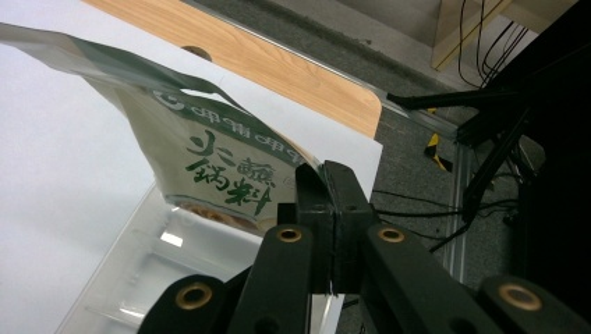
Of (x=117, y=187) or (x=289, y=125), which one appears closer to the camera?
(x=117, y=187)

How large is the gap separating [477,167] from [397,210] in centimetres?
42.2

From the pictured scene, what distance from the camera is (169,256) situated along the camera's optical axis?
256mm

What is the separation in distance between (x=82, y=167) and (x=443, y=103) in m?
1.177

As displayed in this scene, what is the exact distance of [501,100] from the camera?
1023 millimetres

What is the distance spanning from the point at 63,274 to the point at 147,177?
0.320 ft

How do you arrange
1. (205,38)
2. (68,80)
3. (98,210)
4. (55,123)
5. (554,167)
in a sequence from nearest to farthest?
(98,210) < (55,123) < (68,80) < (205,38) < (554,167)

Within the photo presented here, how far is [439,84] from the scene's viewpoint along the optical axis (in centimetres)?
137.3

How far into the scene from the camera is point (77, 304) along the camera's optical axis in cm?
21.8

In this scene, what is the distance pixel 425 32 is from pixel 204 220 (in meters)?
1.610

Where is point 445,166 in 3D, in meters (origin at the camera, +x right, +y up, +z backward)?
(0.595, 0.005, -1.186)

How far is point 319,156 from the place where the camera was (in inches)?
13.23

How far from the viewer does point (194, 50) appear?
37.5cm

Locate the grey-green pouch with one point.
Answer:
(209,167)

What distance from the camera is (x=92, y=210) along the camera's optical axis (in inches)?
10.08

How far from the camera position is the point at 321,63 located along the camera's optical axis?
123.9cm

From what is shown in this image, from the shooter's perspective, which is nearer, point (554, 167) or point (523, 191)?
point (554, 167)

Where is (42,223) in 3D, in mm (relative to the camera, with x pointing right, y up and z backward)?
(-205, -45, -244)
